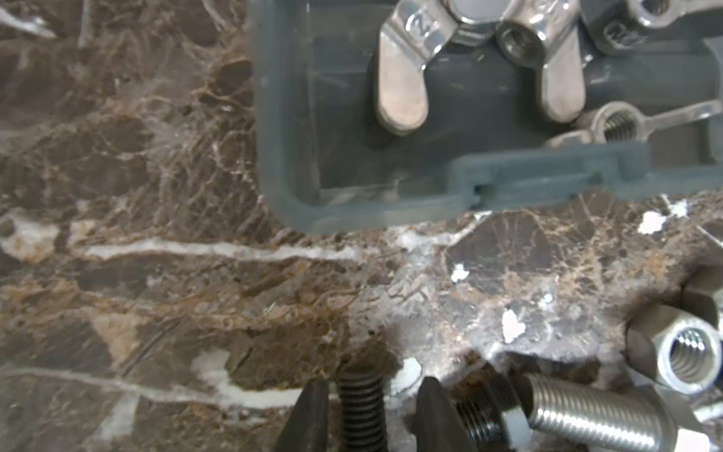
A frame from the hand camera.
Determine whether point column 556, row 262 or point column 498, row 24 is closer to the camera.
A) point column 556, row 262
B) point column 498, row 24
B) point column 498, row 24
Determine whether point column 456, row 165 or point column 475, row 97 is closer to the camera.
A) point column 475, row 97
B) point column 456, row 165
B) point column 456, row 165
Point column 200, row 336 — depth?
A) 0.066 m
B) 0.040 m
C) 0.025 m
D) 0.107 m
D) 0.107 m
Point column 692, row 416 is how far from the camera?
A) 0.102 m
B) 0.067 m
A) 0.102 m
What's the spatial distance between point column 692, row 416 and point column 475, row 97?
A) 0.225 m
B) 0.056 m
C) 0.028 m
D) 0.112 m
D) 0.112 m
